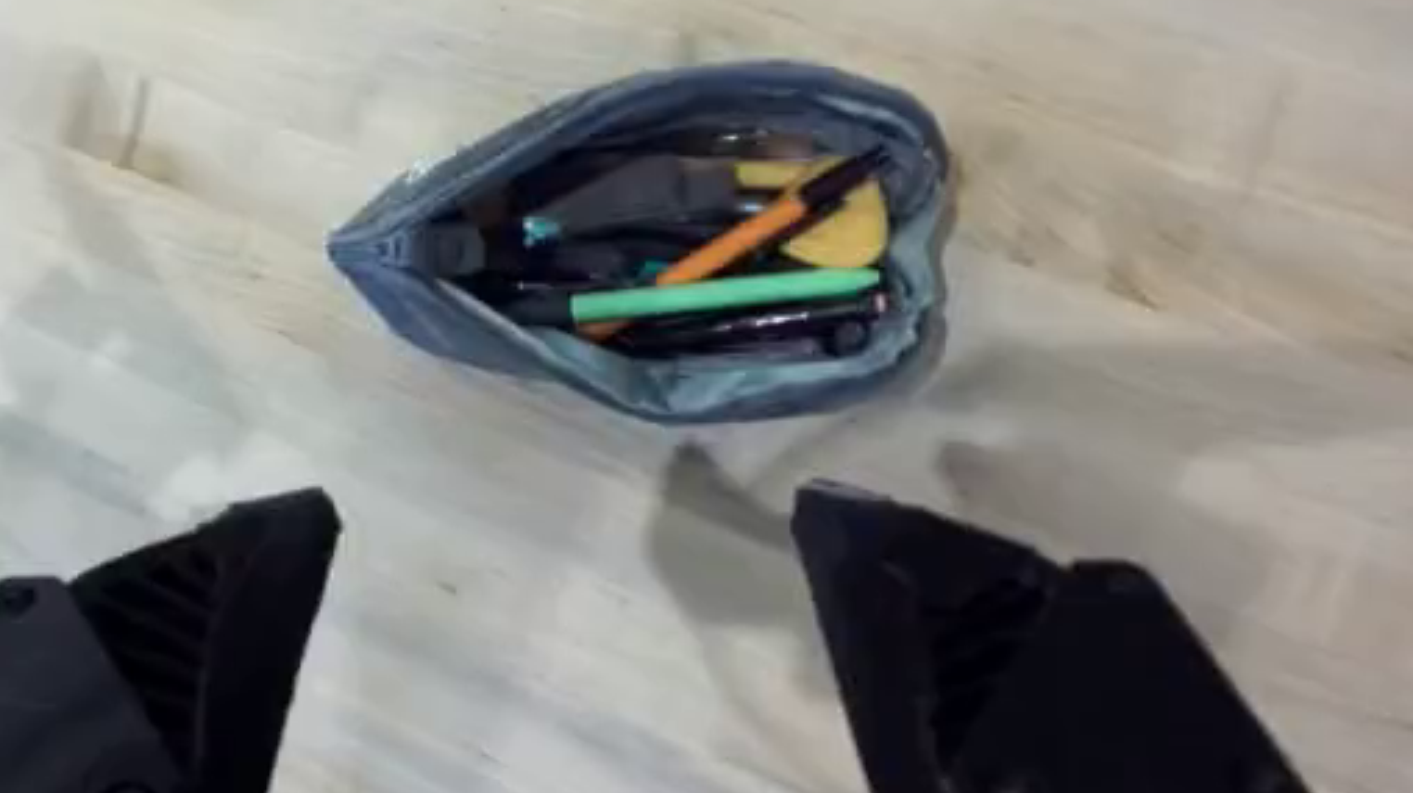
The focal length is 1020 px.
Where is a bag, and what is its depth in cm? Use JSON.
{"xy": [819, 104], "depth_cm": 32.3}
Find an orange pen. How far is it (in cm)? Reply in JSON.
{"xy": [808, 201], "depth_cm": 36.1}
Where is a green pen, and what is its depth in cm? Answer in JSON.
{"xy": [721, 293], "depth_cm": 37.2}
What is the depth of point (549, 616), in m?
0.442
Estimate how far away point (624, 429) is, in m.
0.428
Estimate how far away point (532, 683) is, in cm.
44.6
